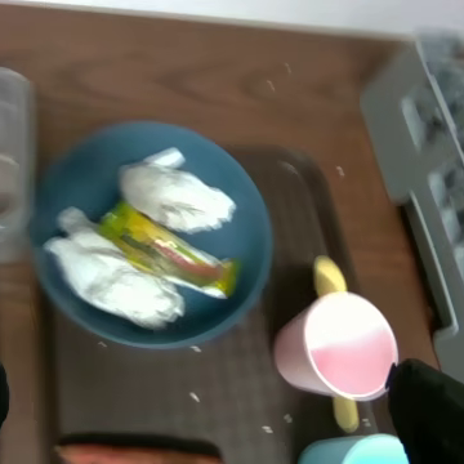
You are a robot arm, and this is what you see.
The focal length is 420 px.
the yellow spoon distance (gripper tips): 34.4 cm
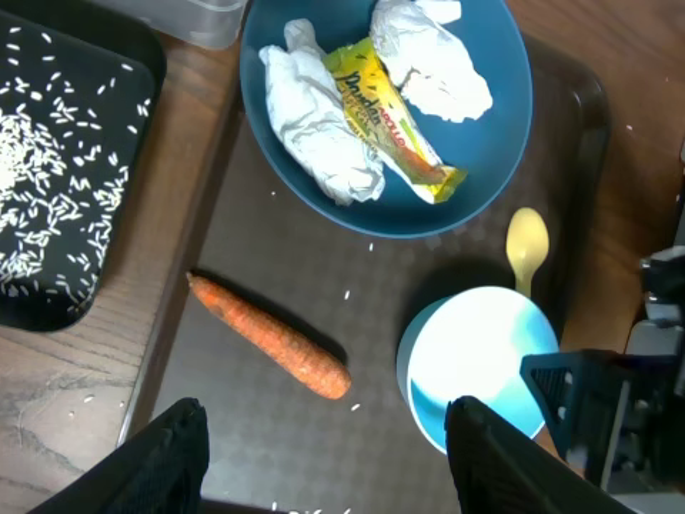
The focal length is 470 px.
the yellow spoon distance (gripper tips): 32.8 cm
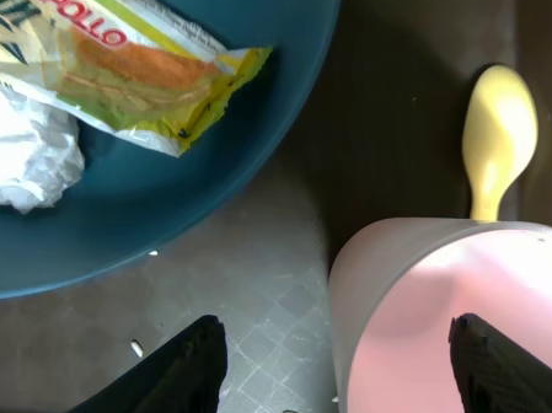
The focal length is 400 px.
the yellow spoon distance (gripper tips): 11.8 cm
